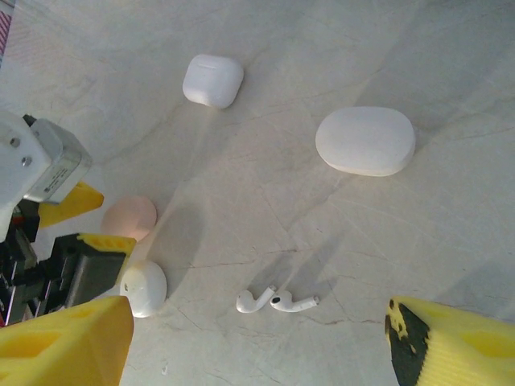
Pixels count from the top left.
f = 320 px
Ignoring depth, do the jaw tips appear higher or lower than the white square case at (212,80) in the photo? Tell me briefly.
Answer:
The jaw tips are lower in the photo.
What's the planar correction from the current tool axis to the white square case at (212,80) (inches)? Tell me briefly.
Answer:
It's 1.5 in to the left and 1.6 in up.
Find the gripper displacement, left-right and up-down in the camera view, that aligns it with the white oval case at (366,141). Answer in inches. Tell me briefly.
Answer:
Shift it 2.6 in to the right and 0.7 in up.
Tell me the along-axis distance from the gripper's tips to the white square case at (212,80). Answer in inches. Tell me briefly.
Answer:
That'd be 8.7 in.
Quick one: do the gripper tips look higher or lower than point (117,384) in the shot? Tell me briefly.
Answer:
In the shot, the gripper tips appear higher than point (117,384).
